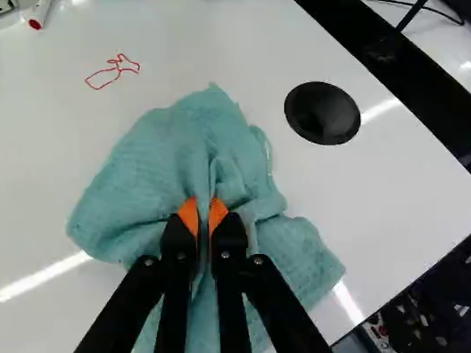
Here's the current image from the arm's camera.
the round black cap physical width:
9.0 centimetres.
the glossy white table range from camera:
22.8 centimetres.
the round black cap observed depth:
25.2 centimetres.
